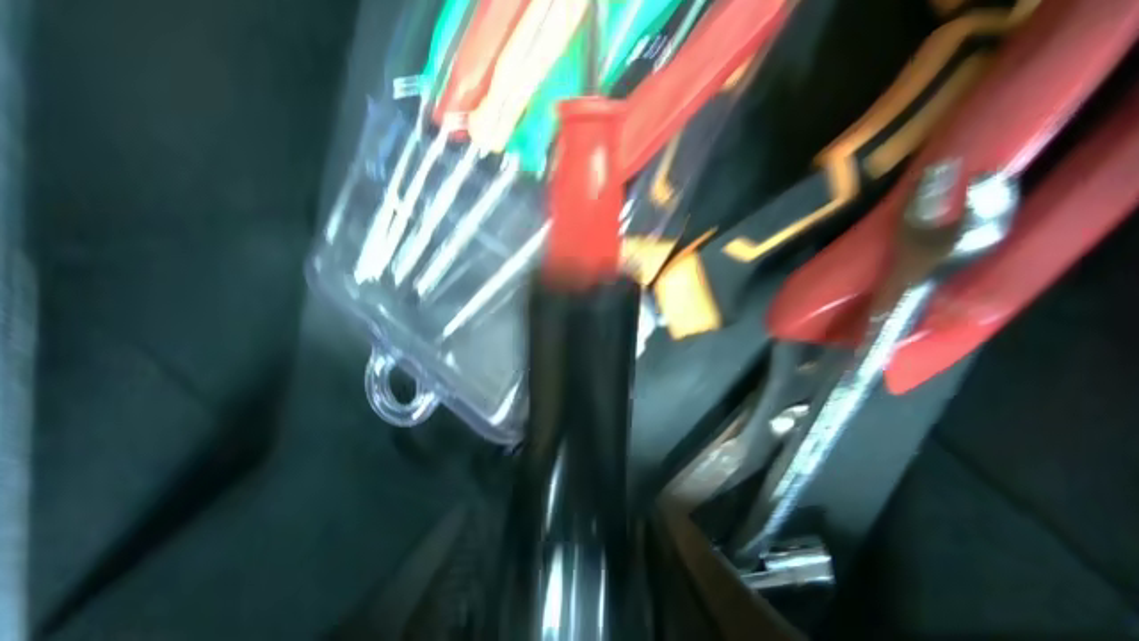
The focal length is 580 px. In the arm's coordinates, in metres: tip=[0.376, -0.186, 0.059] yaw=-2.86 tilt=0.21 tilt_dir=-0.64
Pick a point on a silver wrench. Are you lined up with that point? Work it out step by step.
Silver wrench: at (944, 241)
Spot straight below the gripper: (564, 526)
Error right in the picture ≈ 0.061 m
Error up in the picture ≈ 0.046 m
Picture right, in the arm's axes = (cos(yaw), sin(yaw)) = (cos(-2.86), sin(-2.86)) = (-0.961, -0.278)
Picture up, in the arm's axes = (-sin(yaw), cos(yaw)) = (0.278, -0.961)
Move = error right * picture right + error up * picture up = 0.061 * (-0.961, -0.278) + 0.046 * (0.278, -0.961) = (-0.046, -0.061) m
Target = tip + move = (0.376, -0.186) + (-0.046, -0.061) = (0.330, -0.247) m
Length of the move = sqrt((-0.046)^2 + (-0.061)^2) = 0.076 m
Lined up (within 0.02 m)? 0.076 >= 0.02, so no
